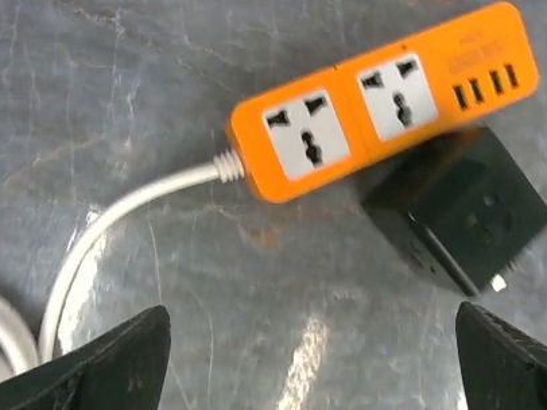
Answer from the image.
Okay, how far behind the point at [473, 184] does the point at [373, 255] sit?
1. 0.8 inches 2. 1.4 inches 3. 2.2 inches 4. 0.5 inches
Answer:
3
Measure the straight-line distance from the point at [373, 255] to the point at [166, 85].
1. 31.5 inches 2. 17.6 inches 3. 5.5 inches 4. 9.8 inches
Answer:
3
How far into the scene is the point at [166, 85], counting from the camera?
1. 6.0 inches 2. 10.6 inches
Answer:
2
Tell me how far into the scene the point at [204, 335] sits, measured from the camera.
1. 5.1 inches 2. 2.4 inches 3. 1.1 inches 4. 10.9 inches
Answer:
4
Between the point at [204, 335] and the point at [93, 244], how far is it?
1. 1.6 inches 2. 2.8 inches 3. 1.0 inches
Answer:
2
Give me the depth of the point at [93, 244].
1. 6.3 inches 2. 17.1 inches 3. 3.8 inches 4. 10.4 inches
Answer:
4
